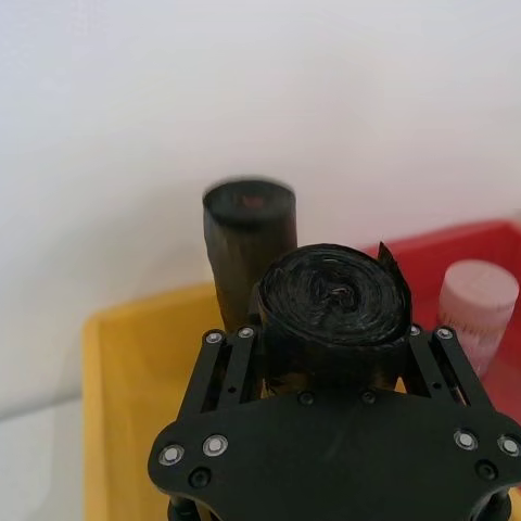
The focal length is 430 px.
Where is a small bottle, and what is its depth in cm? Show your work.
Location: (480, 290)
Edge pixels: (438, 304), (505, 326)
Size in pixels = sqrt((505 - 438)^2 + (326 - 304)^2) = 71 px
True size ≈ 4.8 cm
Depth = focal length * true size / size in pixels = 430 * 4.8 / 71 = 29.1 cm
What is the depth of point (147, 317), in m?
0.295
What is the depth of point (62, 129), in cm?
22.2
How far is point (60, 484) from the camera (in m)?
0.257
